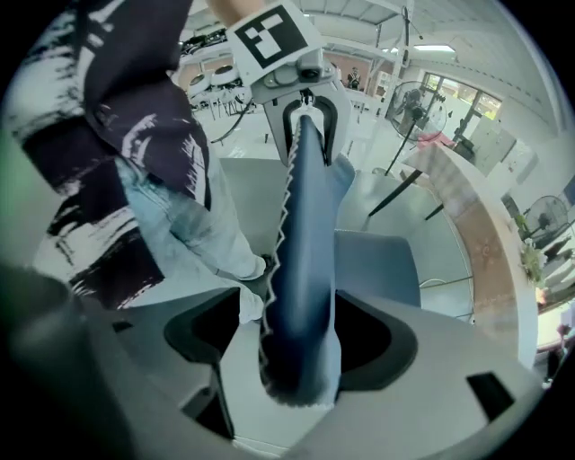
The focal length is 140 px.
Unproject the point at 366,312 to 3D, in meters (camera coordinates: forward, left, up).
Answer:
(0.051, -0.037, -0.039)

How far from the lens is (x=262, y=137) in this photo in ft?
7.068

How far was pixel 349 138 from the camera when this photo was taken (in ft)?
3.921

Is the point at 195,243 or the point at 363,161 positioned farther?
the point at 363,161

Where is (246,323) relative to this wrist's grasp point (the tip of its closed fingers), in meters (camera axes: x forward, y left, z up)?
(0.590, 0.227, -0.533)

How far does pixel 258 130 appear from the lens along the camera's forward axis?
7.303 ft

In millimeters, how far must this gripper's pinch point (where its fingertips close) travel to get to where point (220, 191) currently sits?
292

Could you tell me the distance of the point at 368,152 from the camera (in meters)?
1.263

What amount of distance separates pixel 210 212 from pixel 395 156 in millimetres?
2465

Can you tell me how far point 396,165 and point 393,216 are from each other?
5.831 feet

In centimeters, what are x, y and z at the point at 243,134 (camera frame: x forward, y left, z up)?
(226.9, 80.4, 177.7)

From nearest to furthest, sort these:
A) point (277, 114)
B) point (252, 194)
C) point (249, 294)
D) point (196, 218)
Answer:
point (277, 114)
point (196, 218)
point (249, 294)
point (252, 194)

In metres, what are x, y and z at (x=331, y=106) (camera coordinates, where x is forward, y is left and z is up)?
(0.133, -0.057, 0.151)

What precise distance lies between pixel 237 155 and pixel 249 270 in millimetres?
1890

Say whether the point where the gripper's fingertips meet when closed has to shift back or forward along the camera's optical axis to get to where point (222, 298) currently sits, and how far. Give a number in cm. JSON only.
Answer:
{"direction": "back", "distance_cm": 4.0}

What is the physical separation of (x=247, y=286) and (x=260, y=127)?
2.604 meters

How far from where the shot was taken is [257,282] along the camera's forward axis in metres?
0.820

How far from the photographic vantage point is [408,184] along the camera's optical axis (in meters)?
0.671

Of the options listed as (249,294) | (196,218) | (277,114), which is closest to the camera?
(277,114)

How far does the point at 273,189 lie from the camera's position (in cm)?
125.0

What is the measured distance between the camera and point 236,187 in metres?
1.283

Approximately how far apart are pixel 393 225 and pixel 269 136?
2.354 metres

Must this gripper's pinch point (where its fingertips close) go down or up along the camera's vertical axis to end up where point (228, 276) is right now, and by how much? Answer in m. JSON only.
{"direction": "down", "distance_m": 0.262}

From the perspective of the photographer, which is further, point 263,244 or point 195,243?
point 263,244

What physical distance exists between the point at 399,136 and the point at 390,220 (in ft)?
13.112

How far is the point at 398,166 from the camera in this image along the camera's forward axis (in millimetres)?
2033

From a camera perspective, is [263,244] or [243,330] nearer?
[243,330]
